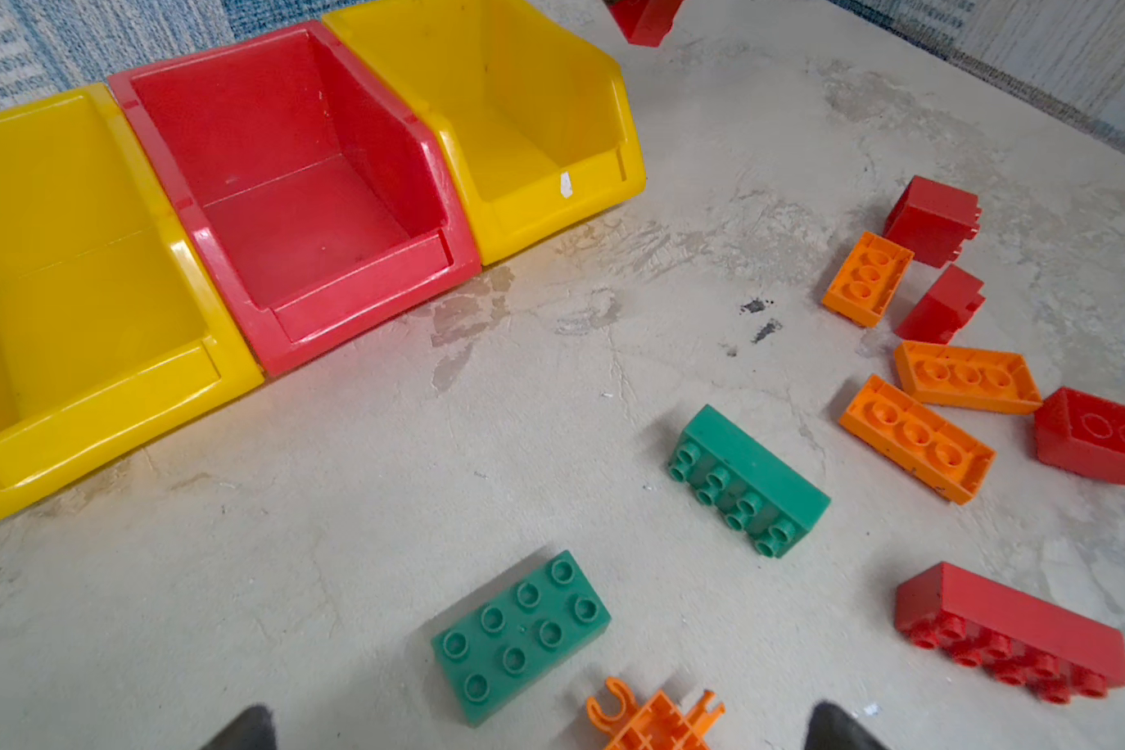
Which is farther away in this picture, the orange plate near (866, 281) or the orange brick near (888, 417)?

orange plate

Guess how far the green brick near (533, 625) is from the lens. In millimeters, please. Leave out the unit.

212

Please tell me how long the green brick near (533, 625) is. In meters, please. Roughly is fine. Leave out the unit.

0.06

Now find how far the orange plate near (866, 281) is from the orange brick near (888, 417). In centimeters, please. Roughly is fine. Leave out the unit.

9

